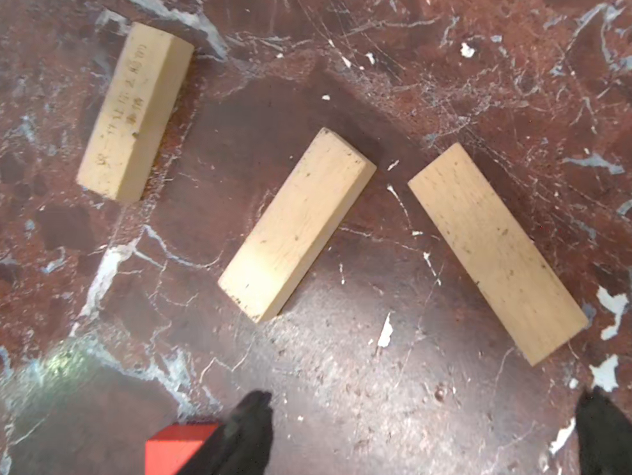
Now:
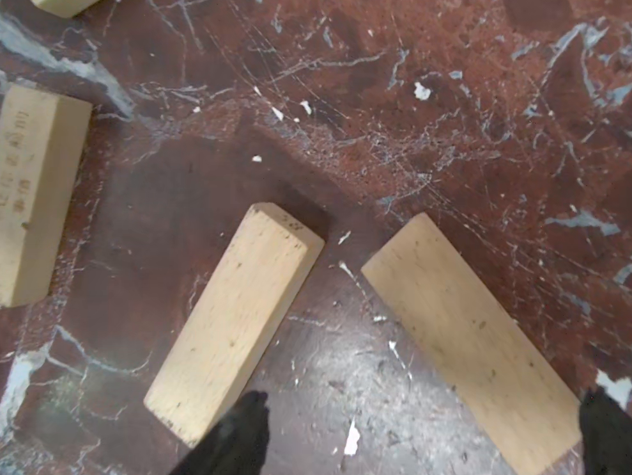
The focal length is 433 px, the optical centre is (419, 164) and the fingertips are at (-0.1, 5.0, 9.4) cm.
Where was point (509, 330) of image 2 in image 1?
[527, 240]
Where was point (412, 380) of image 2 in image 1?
[441, 285]
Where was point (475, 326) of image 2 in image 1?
[499, 233]
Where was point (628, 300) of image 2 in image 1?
[628, 229]
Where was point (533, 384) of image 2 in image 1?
[544, 281]
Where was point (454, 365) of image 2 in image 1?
[479, 264]
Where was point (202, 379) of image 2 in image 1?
[268, 265]
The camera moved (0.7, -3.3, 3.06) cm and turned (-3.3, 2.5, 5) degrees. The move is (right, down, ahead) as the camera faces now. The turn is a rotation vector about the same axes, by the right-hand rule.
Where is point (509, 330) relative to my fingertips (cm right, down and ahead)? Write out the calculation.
In image 1: (527, 240)
Lens distortion: small
With the camera's turn undone = (527, 240) rotated by (3.3, -2.5, -5) degrees = (511, 205)
Parallax in y = 205 − 330 = -125 px
Pixels from centre = 205 − 164 = 41 px
Depth = (focal length × move down − pixels from centre × move ahead) ÷ parallax = (433 × (-3.3) − 41 × 3.06) ÷ (-125) = (-1428.9 − 125.46) ÷ (-125) = -1554.36 ÷ (-125) = 12.4 cm
Right of the camera ≈ 2.6 cm
Down from the camera ≈ 4.5 cm
From the fingertips = (right, down, depth) − fingertips = (2.6, 4.5, 12.4) − (-0.1, 5.0, 9.4) = (2.7, -0.5, 3.0) cm
Between the fingers? no
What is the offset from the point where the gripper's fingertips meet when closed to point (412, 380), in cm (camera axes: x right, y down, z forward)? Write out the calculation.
In image 1: (441, 285)
Lens distortion: small
With the camera's turn undone = (441, 285) rotated by (3.3, -2.5, -5) degrees = (431, 257)
Parallax in y = 257 − 380 = -123 px
Pixels from centre = 257 − 164 = 93 px
Depth = (focal length × move down − pixels from centre × move ahead) ÷ parallax = (433 × (-3.3) − 93 × 3.06) ÷ (-123) = (-1428.9 − 284.58) ÷ (-123) = -1713.48 ÷ (-123) = 13.9 cm
Right of the camera ≈ -0.2 cm
Down from the camera ≈ 6.5 cm
From the fingertips = (right, down, depth) − fingertips = (-0.2, 6.5, 13.9) − (-0.1, 5.0, 9.4) = (-0.1, 1.5, 4.5) cm
Between the fingers? no
